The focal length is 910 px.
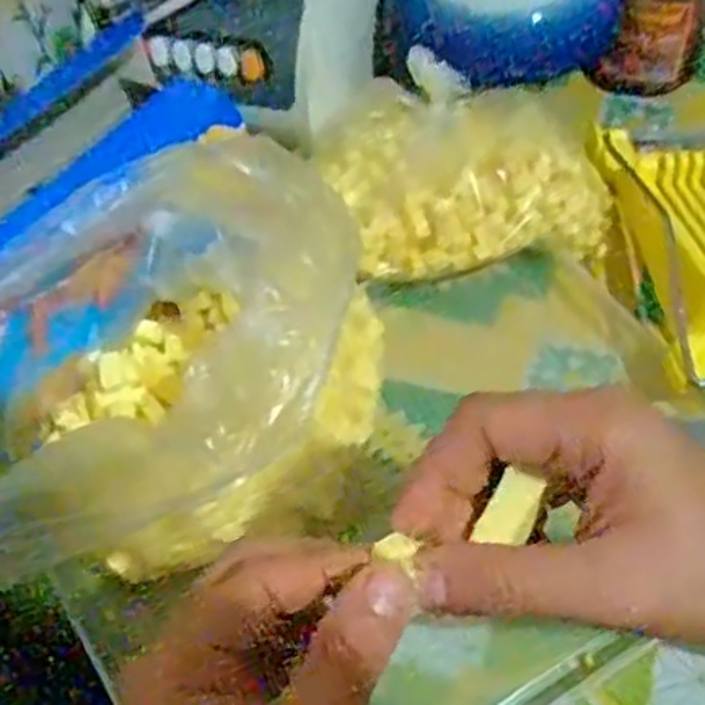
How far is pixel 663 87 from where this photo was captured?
569 mm

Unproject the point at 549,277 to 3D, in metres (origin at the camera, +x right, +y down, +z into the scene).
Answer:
(0.108, -0.039, 0.499)

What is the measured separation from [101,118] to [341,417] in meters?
0.224

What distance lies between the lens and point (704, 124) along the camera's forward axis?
580 millimetres

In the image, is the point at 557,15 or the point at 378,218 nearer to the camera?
the point at 378,218

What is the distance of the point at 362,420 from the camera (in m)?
0.415

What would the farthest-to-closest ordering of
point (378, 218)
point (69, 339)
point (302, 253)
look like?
point (378, 218), point (69, 339), point (302, 253)

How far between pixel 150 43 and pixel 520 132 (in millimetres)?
205

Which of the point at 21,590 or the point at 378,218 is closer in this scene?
the point at 21,590

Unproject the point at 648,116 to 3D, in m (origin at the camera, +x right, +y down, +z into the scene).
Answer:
(0.185, -0.144, 0.579)

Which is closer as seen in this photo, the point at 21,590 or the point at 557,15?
the point at 21,590

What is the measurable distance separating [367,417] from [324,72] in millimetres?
212

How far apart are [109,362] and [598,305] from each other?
0.253 meters

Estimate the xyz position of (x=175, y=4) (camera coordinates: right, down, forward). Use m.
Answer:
(-0.093, -0.182, 0.520)

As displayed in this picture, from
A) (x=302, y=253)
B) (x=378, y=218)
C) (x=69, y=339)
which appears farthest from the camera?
(x=378, y=218)

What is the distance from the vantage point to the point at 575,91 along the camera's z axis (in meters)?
0.575

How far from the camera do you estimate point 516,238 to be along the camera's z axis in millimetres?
475

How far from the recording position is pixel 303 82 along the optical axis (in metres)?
0.511

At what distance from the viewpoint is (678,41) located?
1.796 feet

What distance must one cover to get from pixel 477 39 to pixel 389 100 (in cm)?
7.1

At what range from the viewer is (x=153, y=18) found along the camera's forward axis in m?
0.521

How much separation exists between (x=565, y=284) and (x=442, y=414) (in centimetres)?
10.3

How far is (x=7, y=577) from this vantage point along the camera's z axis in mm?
385
